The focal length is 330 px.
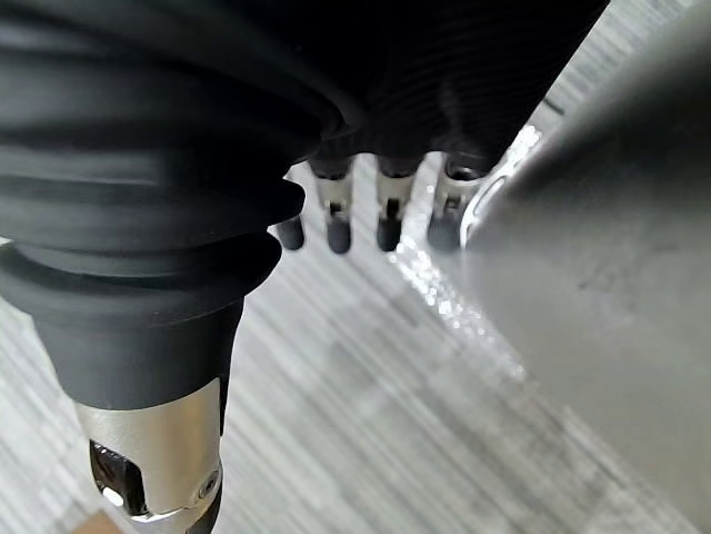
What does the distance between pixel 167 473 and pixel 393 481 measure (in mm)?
633

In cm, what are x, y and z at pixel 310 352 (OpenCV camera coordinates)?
(-6.9, 13.2, 63.3)

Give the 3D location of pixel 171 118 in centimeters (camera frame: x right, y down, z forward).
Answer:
(-2.1, -1.9, 4.0)

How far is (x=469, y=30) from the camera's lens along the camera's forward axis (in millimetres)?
48

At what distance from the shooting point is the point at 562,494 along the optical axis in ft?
1.880

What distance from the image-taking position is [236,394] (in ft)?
2.254

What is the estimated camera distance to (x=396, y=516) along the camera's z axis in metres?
0.646

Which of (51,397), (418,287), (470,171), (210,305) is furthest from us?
(51,397)

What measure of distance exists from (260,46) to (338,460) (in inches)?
28.37

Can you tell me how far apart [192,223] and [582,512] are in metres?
0.783

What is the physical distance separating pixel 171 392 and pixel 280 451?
2.250 ft

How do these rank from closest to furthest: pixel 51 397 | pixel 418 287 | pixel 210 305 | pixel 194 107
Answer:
pixel 194 107, pixel 210 305, pixel 418 287, pixel 51 397

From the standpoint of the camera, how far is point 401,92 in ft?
0.201

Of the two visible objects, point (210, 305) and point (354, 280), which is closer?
point (210, 305)

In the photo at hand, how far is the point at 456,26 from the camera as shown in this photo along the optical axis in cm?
4.8

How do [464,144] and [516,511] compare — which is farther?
[516,511]

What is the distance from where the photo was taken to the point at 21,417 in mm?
858

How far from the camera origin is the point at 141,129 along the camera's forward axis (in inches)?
1.55

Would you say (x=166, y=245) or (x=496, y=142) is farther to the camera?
(x=496, y=142)

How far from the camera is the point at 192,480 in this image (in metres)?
0.112

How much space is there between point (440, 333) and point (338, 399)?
0.230 meters

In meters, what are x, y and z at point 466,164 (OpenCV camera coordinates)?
(0.033, -0.033, 0.095)

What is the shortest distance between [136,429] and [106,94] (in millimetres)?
89
